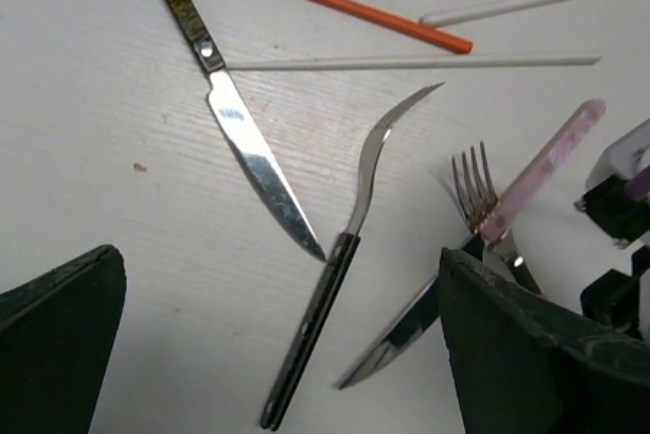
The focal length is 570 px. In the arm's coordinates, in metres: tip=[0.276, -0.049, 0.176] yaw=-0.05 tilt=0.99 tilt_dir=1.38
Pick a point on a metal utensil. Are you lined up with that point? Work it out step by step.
Metal utensil: at (346, 245)
Where the gripper would land, going straight down: (226, 255)
Gap right in the image ~ 0.066 m
Gap up in the image ~ 0.005 m
Image right, in the arm's axes = (cos(yaw), sin(yaw)) = (cos(-0.05), sin(-0.05)) = (0.999, -0.050)
Image up, in the arm's axes = (-sin(yaw), cos(yaw)) = (0.050, 0.999)
Move = gap right * image right + gap up * image up = 0.066 * (0.999, -0.050) + 0.005 * (0.050, 0.999) = (0.066, 0.002) m
Goal = tip + move = (0.276, -0.049) + (0.066, 0.002) = (0.342, -0.047) m
Length of the move = sqrt(0.066**2 + 0.002**2) = 0.066 m
Lined up (within 0.02 m)? 0.066 >= 0.02, so no
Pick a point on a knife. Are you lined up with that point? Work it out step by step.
Knife: at (241, 130)
Where the gripper would land, going straight down: (226, 255)
Gap right in the image ~ 0.007 m
Gap up in the image ~ 0.068 m
Image right, in the arm's axes = (cos(yaw), sin(yaw)) = (cos(-0.05), sin(-0.05)) = (0.999, -0.050)
Image up, in the arm's axes = (-sin(yaw), cos(yaw)) = (0.050, 0.999)
Move = gap right * image right + gap up * image up = 0.007 * (0.999, -0.050) + 0.068 * (0.050, 0.999) = (0.010, 0.068) m
Goal = tip + move = (0.276, -0.049) + (0.010, 0.068) = (0.286, 0.019) m
Length of the move = sqrt(0.010**2 + 0.068**2) = 0.069 m
Lined up (within 0.02 m)? 0.069 >= 0.02, so no
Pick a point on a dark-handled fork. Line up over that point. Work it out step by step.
Dark-handled fork: at (477, 198)
Where the gripper would land, going straight down: (226, 255)
Gap right in the image ~ 0.148 m
Gap up in the image ~ 0.033 m
Image right, in the arm's axes = (cos(yaw), sin(yaw)) = (cos(-0.05), sin(-0.05)) = (0.999, -0.050)
Image up, in the arm's axes = (-sin(yaw), cos(yaw)) = (0.050, 0.999)
Move = gap right * image right + gap up * image up = 0.148 * (0.999, -0.050) + 0.033 * (0.050, 0.999) = (0.150, 0.026) m
Goal = tip + move = (0.276, -0.049) + (0.150, 0.026) = (0.426, -0.023) m
Length of the move = sqrt(0.150**2 + 0.026**2) = 0.152 m
Lined up to begin with (within 0.02 m)? 0.152 >= 0.02, so no
